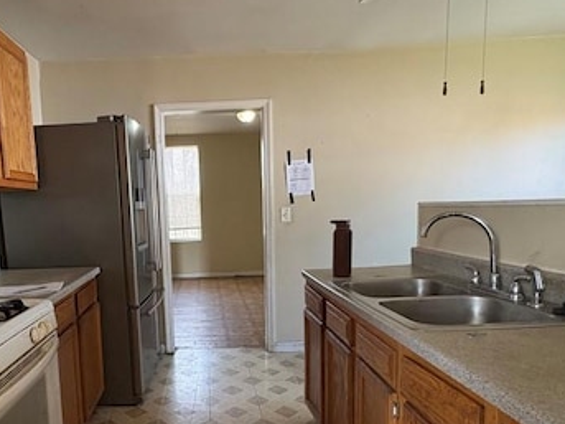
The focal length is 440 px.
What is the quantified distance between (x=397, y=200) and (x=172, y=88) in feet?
6.68

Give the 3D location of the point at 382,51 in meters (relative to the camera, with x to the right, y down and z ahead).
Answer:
(0.71, -1.21, 3.84)

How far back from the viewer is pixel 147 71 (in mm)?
3467

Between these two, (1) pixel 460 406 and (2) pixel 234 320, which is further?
(2) pixel 234 320

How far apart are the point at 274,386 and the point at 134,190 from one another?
1596 millimetres

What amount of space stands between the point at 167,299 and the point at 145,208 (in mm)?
924

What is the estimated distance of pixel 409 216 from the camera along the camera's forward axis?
3922 mm

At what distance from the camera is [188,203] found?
714cm

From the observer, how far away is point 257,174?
729 centimetres

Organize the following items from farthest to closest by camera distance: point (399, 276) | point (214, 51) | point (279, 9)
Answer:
point (214, 51)
point (279, 9)
point (399, 276)

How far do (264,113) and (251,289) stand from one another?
3.23 meters

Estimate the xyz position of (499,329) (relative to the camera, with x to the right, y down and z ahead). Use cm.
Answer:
(56, 33, 130)

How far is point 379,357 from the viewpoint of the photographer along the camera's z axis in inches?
57.1

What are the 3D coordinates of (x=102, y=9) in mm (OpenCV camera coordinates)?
(-1074, -1180, 2582)

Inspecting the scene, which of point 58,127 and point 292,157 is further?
point 292,157

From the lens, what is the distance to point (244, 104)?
3607 mm

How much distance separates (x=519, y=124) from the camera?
408 centimetres

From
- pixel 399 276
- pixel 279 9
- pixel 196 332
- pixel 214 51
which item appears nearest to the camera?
pixel 399 276

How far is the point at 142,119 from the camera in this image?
345cm

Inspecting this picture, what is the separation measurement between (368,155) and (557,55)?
5.25 feet

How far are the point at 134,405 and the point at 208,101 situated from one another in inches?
91.8

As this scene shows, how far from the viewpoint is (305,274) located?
2.37m

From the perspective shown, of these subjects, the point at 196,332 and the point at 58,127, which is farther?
the point at 196,332
